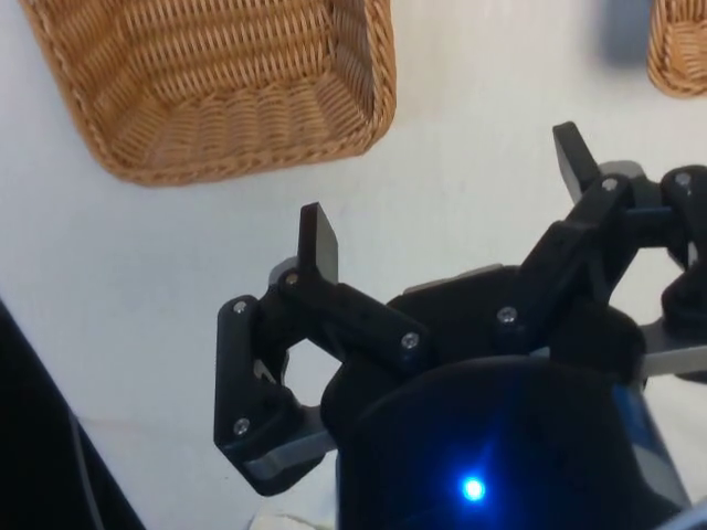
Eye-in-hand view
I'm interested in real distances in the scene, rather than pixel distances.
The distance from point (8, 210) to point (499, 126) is 384 mm.
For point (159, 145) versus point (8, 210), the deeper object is point (8, 210).
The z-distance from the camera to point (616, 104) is 505 mm.
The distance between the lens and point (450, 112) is 499 mm.
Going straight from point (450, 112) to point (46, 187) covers 310 mm.
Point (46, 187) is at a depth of 516 mm.
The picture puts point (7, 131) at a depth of 485 mm.
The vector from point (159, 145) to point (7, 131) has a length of 122 mm.
